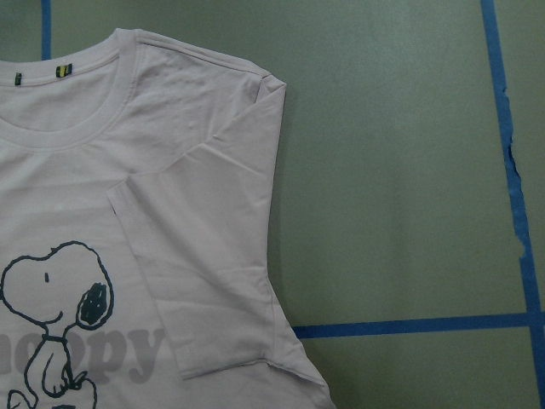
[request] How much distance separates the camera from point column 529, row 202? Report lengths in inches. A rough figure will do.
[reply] 12 in
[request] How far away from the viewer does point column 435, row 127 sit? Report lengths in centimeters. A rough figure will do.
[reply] 32 cm
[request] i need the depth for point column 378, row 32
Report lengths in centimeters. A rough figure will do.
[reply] 33 cm
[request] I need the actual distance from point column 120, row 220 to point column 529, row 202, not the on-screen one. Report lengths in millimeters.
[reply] 334 mm
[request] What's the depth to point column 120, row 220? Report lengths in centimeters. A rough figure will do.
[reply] 35 cm
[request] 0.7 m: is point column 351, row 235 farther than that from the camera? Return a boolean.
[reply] false
